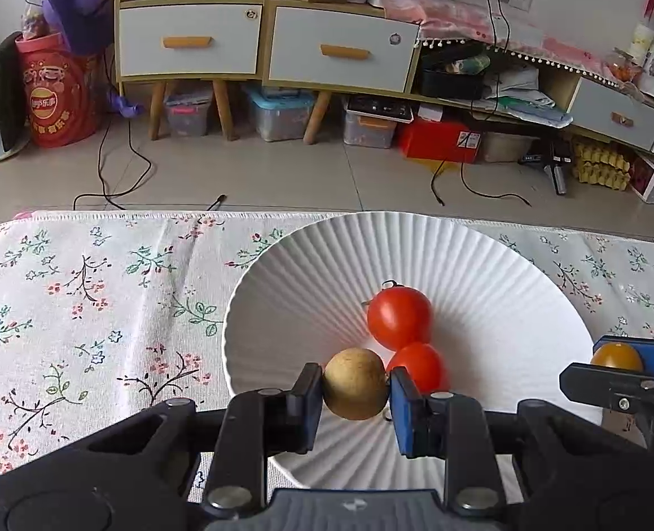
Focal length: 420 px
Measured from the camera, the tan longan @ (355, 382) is 13.2 cm away.
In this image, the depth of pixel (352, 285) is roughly 25.6 cm.
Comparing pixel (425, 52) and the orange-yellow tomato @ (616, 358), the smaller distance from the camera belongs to the orange-yellow tomato @ (616, 358).
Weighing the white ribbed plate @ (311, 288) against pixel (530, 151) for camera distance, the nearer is the white ribbed plate @ (311, 288).
